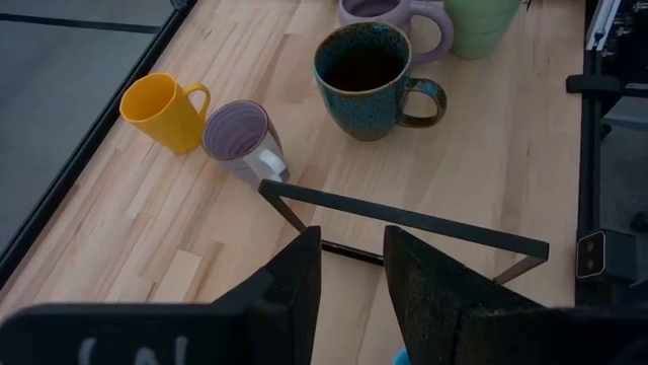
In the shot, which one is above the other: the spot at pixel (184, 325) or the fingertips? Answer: The fingertips appear above the spot at pixel (184, 325) in the shot.
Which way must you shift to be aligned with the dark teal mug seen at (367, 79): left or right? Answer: Right, judging by the image.
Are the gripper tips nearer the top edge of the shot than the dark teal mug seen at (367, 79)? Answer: No.
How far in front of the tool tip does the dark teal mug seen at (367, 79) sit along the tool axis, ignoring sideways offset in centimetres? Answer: 30.6 cm from the fingertips.
